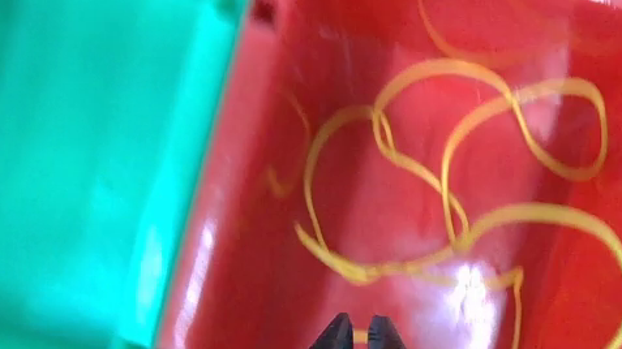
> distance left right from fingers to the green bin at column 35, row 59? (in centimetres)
That's 12.7 cm left.
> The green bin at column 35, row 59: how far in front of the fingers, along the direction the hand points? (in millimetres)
Looks like 111 mm.
